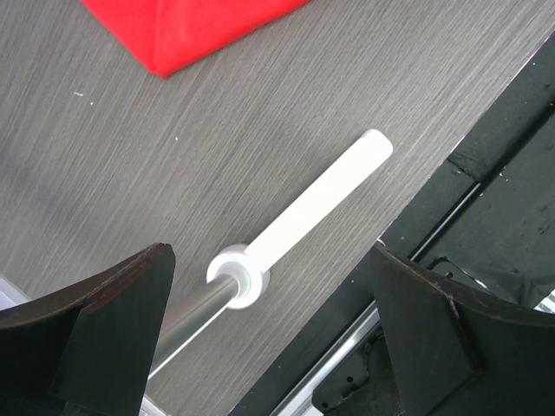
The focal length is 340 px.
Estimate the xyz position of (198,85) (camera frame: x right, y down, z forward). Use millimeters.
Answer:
(-78, -121, 328)

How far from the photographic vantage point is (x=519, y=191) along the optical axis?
288mm

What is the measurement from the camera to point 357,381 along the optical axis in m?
0.338

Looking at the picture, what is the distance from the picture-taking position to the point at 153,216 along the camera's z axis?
1.177ft

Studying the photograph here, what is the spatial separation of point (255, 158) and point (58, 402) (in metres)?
0.273

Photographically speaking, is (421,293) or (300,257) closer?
(421,293)

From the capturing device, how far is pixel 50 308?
77 mm

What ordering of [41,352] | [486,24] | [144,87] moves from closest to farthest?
[41,352], [486,24], [144,87]

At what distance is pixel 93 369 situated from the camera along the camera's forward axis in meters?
0.084

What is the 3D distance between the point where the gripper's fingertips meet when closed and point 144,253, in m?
0.052

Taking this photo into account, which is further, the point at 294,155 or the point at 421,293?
the point at 294,155

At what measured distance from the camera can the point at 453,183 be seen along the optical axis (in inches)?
12.22

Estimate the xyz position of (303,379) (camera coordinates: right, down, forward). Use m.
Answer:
(0.027, 0.184, 0.368)

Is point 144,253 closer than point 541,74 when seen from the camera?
Yes

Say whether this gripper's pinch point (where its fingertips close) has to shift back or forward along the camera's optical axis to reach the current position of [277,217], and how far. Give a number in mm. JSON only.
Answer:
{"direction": "forward", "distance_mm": 184}

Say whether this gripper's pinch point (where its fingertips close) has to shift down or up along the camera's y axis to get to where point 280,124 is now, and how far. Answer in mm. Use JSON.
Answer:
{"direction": "up", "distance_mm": 98}

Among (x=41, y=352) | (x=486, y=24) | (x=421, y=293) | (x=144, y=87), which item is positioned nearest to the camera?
(x=41, y=352)

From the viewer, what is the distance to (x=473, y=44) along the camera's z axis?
0.279 meters

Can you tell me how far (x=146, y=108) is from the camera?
34.2 cm

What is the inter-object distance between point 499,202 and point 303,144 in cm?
17.9

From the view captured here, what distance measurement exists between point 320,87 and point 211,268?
199 mm

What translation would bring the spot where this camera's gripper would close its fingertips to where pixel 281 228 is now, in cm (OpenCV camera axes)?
(0.6, -0.1, 16.3)

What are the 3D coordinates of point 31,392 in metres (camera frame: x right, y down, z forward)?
(-0.047, 0.035, 0.065)

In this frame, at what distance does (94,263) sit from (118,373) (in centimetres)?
32.7

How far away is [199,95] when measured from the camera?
330 mm

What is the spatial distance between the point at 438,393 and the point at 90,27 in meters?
0.413

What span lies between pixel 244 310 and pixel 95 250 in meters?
0.181
